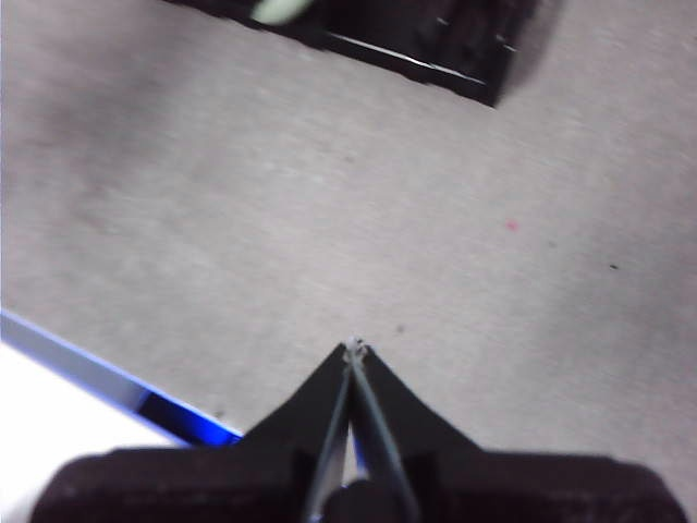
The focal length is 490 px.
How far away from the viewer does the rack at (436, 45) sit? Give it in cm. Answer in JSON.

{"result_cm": 46.2}

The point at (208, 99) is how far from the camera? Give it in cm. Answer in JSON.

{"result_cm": 48.5}

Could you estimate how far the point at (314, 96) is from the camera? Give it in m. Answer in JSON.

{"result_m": 0.480}

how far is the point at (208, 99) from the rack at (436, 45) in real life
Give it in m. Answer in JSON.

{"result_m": 0.226}

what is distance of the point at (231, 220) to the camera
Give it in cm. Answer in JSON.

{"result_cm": 44.9}

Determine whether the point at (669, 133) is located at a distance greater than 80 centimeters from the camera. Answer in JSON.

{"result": false}

